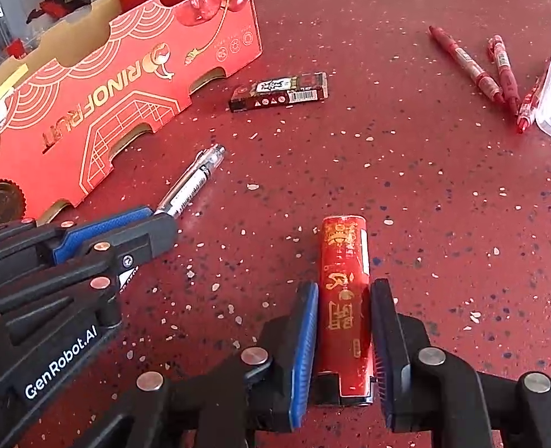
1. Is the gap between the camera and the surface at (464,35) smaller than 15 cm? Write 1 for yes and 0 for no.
0
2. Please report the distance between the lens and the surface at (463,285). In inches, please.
about 5 in
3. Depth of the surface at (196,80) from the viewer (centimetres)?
about 24 cm
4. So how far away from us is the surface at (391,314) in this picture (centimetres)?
about 10 cm
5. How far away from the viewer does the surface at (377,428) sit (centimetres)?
about 10 cm
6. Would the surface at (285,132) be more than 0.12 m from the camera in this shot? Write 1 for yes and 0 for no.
1
